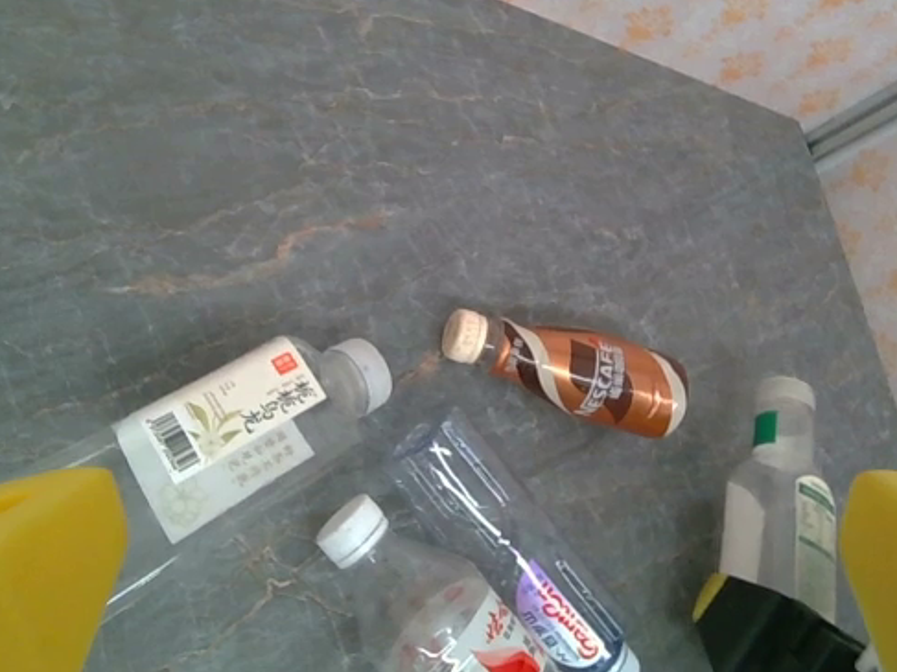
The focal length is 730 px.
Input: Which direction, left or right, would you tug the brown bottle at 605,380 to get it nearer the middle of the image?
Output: left
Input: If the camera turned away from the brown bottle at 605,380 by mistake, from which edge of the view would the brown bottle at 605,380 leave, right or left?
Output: right
